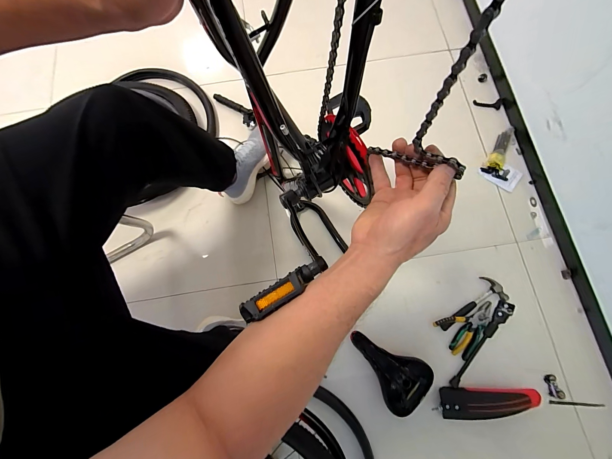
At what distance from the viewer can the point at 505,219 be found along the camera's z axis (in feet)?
2.932

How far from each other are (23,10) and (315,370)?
1.209 feet

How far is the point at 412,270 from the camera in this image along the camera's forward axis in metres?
0.866

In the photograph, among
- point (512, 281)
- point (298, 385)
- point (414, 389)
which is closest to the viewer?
point (298, 385)

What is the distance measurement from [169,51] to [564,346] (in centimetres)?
166.0

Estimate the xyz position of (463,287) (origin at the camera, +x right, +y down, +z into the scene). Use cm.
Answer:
(48.2, 17.8, 82.8)

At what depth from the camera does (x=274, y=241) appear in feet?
3.000

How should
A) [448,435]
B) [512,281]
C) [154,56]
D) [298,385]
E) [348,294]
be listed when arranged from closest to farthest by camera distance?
[298,385]
[348,294]
[512,281]
[448,435]
[154,56]

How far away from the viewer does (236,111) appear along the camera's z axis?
104.6 centimetres

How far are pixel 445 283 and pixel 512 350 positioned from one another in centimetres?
26.3

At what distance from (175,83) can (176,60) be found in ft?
0.302

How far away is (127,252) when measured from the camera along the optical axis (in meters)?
0.896

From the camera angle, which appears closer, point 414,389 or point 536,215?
point 414,389

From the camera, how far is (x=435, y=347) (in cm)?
79.1

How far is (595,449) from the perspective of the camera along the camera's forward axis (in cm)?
71.4

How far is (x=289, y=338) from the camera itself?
0.836ft

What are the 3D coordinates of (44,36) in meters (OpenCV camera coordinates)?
(-0.220, -0.163, 0.228)

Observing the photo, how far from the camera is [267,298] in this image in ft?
0.976

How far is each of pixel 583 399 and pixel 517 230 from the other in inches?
19.30

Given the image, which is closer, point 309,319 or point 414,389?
point 309,319

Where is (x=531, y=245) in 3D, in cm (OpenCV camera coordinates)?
(71.5, 5.1, 85.8)

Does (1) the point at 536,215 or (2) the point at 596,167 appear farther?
(1) the point at 536,215

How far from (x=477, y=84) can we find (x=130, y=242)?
1.356 meters
